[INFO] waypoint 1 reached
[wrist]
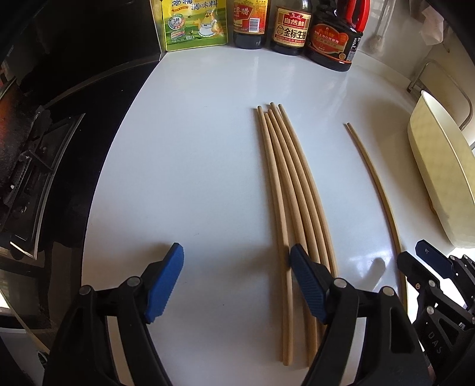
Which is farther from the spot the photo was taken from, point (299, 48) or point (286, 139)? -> Point (299, 48), I'd say.
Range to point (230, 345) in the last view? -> Approximately 9.9 cm.
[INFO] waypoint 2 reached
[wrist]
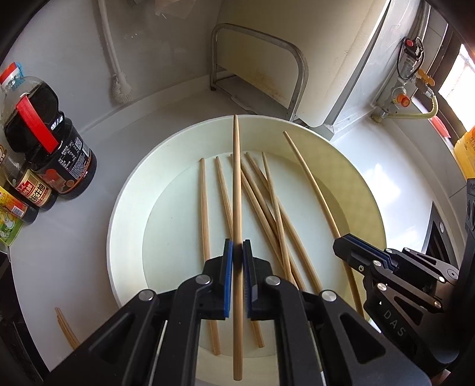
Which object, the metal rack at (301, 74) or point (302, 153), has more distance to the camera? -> Point (302, 153) is the more distant one.
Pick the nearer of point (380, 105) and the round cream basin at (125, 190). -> The round cream basin at (125, 190), it seems.
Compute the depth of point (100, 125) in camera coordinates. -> Its depth is about 25.3 cm.
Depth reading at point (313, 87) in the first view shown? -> Looks like 21.0 cm.
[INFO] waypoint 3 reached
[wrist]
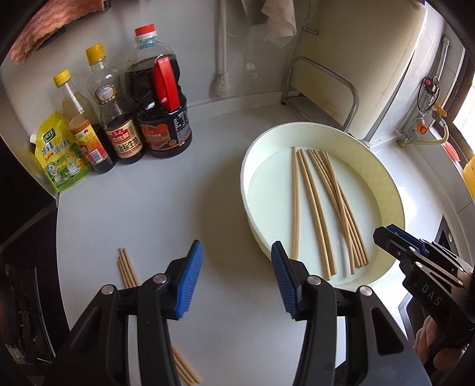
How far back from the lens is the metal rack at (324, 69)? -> Roughly 28.6 cm from the viewpoint.
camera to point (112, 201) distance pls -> Its depth is about 29.4 cm.
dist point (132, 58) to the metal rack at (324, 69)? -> That's roughly 37.1 cm.
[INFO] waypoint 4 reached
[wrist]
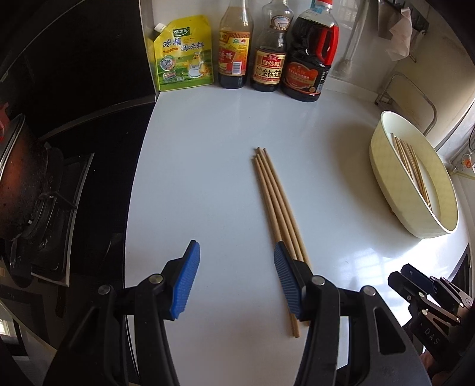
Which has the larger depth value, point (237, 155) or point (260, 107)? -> It would be point (260, 107).
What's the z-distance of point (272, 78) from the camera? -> Its depth is about 32.0 cm.
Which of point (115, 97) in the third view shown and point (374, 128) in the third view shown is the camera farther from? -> Point (374, 128) in the third view shown is more distant.
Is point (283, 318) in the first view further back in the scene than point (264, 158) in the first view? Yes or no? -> No.
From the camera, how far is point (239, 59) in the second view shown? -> It's roughly 24.6 cm from the lens.
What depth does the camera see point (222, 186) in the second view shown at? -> Roughly 22.2 cm from the viewpoint.
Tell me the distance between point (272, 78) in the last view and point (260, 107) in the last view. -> approx 8.2 cm
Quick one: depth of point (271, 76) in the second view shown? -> Depth: 22.4 cm.
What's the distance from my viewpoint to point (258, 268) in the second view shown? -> 9.2 cm.
